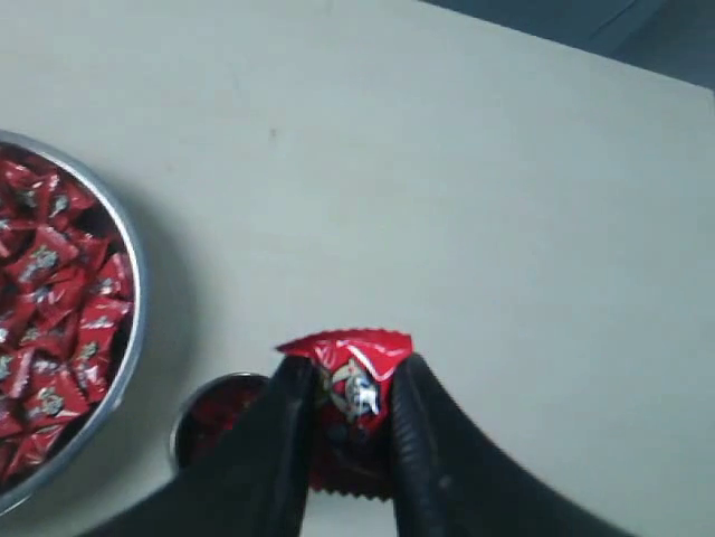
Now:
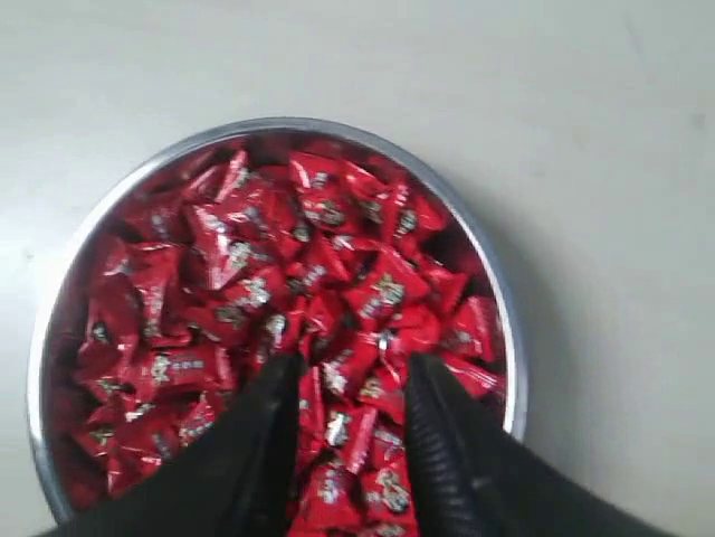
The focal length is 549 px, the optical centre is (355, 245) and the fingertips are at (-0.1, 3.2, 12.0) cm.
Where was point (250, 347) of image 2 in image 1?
out of view
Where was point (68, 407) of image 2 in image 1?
out of view
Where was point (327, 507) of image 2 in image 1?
out of view
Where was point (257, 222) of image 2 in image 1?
out of view
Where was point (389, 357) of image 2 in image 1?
[45, 307]
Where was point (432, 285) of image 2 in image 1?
[81, 249]
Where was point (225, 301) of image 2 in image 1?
out of view
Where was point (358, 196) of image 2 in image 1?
[14, 187]
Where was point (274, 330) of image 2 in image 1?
out of view
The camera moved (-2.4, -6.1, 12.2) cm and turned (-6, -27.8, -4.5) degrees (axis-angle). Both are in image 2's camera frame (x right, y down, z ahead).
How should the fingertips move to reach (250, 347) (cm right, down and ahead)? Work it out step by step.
Same point in image 1: out of view, so can't triangulate
Depth ≈ 27.4 cm
Right of the camera = (x - centre x) × depth / focal length = (250 - 355) × 27.4 / 549 = -5.2 cm
Down from the camera = (y - centre y) × depth / focal length = (347 - 245) × 27.4 / 549 = 5.1 cm
From the fingertips = (right, down, depth) - fingertips = (-5.2, 5.1, 27.4) - (-0.1, 3.2, 12.0) = (-5.1, 1.9, 15.4) cm
Between the fingers? no
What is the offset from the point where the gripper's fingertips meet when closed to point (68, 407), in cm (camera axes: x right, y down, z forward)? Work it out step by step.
Same point in image 1: out of view, so can't triangulate
Depth ≈ 27.0 cm
Right of the camera ≈ -13.9 cm
Down from the camera ≈ 7.9 cm
From the fingertips = (right, down, depth) - fingertips = (-13.9, 7.9, 27.0) - (-0.1, 3.2, 12.0) = (-13.8, 4.7, 15.0) cm
Between the fingers? no
